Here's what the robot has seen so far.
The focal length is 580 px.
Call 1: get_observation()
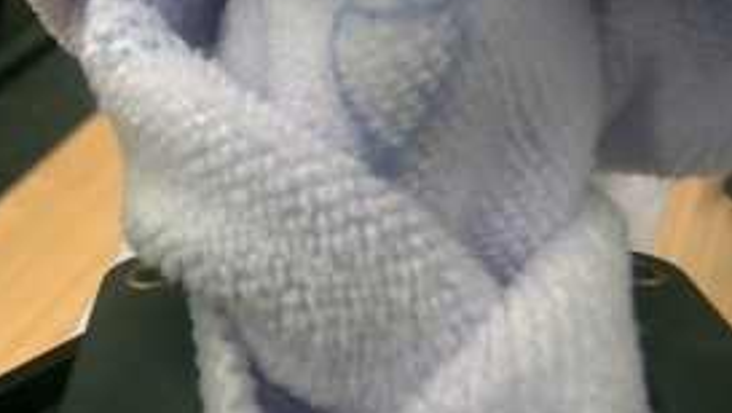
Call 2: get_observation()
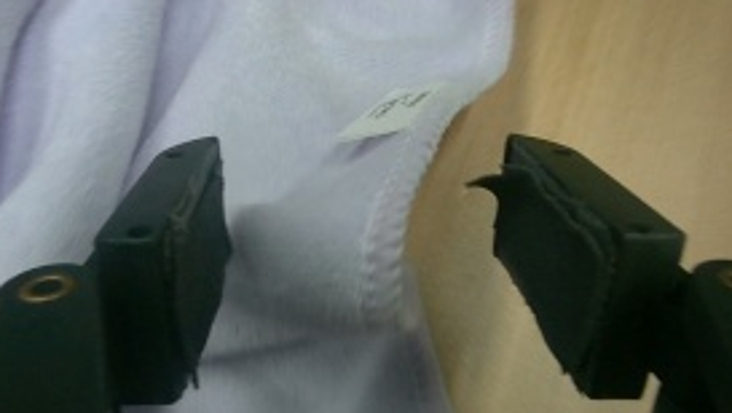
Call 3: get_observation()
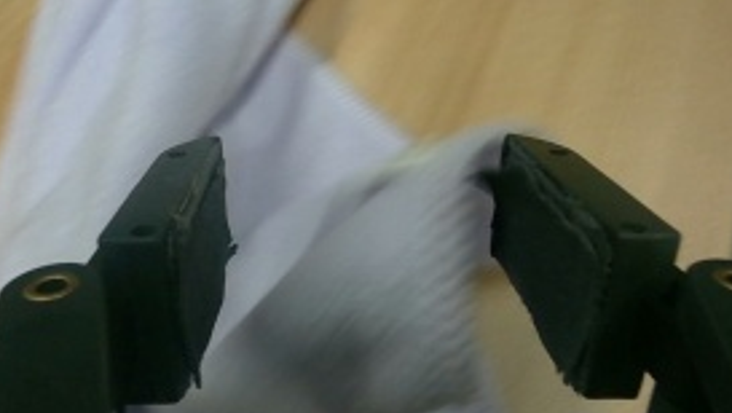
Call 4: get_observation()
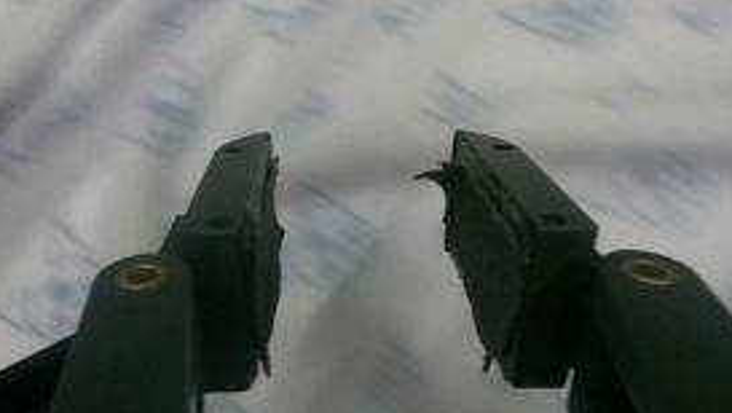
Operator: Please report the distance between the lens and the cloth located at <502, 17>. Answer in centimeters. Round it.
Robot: 17 cm.
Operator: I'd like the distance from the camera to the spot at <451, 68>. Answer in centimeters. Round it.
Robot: 17 cm.
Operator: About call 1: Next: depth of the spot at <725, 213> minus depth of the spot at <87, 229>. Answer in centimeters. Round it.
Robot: -5 cm.
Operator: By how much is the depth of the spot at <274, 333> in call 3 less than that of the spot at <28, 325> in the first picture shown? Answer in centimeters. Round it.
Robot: 20 cm.
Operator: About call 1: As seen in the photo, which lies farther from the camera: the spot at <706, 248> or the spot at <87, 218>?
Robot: The spot at <87, 218>.
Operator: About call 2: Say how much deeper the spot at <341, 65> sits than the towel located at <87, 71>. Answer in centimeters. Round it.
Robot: 2 cm.
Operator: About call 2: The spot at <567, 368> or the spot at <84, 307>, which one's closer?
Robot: The spot at <84, 307>.
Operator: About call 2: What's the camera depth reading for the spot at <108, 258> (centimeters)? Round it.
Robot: 7 cm.
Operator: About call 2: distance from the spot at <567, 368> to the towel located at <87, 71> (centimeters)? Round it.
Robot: 13 cm.
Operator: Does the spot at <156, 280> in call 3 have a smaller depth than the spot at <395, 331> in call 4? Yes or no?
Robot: Yes.
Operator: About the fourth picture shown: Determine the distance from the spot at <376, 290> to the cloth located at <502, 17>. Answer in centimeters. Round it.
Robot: 9 cm.
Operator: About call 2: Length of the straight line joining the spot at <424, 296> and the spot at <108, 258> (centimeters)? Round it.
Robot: 9 cm.
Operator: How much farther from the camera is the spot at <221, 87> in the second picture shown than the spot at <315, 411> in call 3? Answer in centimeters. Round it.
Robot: 2 cm.
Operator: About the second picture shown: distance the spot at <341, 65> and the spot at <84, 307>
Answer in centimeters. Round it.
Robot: 11 cm.
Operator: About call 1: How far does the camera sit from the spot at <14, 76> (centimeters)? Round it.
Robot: 162 cm.
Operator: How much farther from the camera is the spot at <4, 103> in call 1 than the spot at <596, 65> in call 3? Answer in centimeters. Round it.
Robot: 135 cm.
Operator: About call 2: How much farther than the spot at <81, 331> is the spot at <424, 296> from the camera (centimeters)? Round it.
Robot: 8 cm.
